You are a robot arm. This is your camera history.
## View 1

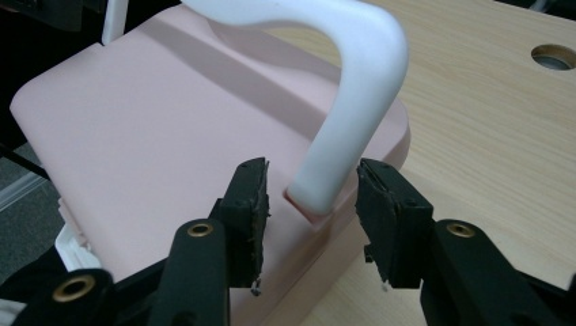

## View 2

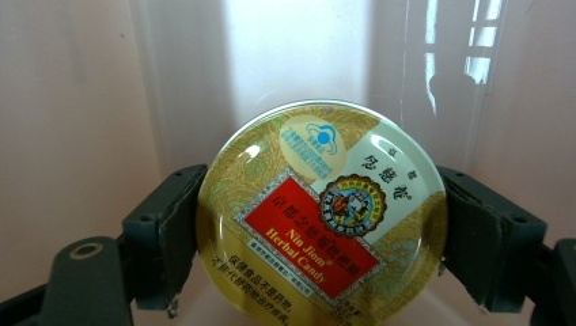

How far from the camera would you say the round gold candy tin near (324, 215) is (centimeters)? Approximately 6.8 centimeters
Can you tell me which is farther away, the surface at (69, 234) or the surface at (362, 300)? The surface at (69, 234)
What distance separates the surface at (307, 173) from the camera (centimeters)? Approximately 6.6 centimeters
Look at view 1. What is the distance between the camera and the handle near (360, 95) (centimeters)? Approximately 8.8 centimeters
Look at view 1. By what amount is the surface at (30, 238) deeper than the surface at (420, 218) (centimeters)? Approximately 99.6 centimeters
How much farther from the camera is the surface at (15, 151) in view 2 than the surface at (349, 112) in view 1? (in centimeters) 4.0 centimeters
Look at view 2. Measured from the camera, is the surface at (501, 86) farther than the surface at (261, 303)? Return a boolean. True
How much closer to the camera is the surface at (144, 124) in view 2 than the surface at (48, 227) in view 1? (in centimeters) 96.0 centimeters
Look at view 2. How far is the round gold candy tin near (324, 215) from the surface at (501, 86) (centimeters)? Approximately 10.5 centimeters
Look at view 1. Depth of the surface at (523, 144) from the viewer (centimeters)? Approximately 29.1 centimeters
